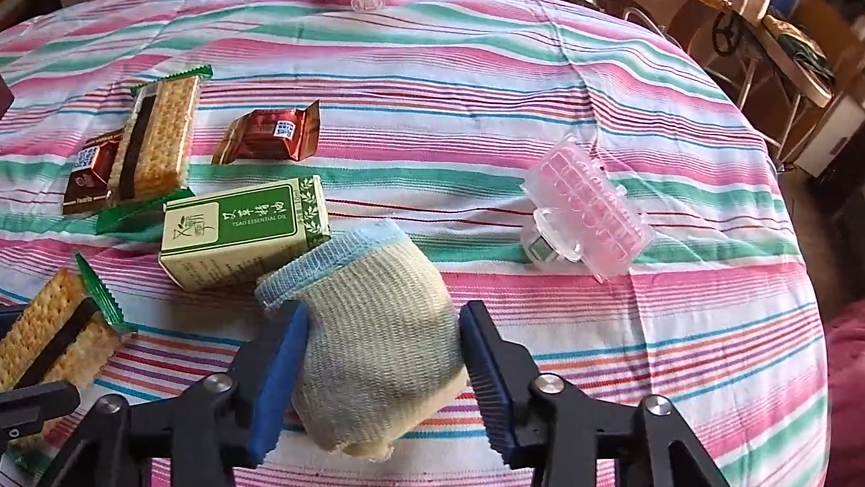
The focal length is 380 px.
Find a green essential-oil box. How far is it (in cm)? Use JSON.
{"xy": [232, 236], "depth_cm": 14.1}
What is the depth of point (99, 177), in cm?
17.5
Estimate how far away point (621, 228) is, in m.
0.149
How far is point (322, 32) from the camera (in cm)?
26.7
